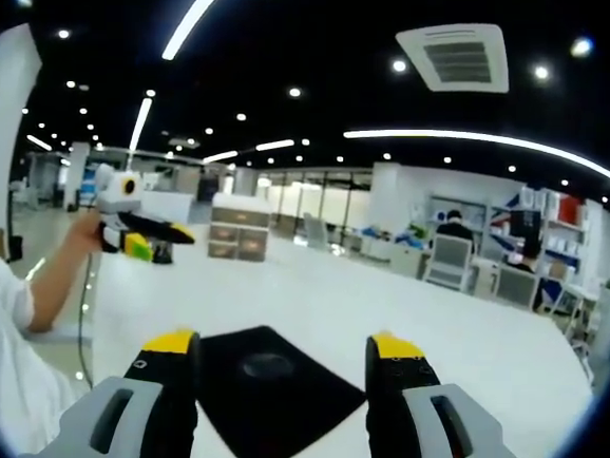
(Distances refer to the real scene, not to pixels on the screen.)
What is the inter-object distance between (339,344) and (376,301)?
295mm

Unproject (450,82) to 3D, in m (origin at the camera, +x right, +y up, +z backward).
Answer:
(1.430, 1.399, -1.464)

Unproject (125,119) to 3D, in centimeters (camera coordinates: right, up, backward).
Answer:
(-409.2, 259.9, -345.4)

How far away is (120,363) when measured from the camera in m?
0.19

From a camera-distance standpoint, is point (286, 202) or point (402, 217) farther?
point (286, 202)

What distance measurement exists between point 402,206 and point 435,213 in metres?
0.81

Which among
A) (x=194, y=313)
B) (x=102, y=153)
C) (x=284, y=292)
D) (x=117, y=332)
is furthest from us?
(x=102, y=153)

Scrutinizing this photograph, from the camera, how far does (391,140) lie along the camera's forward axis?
4243mm

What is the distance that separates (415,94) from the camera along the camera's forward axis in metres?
2.34

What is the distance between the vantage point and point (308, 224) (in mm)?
3275

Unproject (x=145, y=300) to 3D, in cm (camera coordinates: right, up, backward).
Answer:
(-35.1, -15.8, -38.4)

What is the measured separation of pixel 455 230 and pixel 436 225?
9.055 feet

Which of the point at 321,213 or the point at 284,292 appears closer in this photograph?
the point at 284,292

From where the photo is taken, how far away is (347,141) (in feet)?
15.59

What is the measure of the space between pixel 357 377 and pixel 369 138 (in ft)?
15.85

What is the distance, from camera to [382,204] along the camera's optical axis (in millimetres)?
5117

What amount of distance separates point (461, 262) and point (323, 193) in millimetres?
4377

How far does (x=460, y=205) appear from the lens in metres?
3.92

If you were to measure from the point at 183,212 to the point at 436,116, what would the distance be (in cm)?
355.6

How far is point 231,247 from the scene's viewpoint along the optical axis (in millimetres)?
812

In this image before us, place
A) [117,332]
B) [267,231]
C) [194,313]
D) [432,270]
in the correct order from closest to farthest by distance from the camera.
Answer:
[117,332], [194,313], [267,231], [432,270]

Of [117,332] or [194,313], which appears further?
[194,313]

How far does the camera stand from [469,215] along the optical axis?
147.95 inches
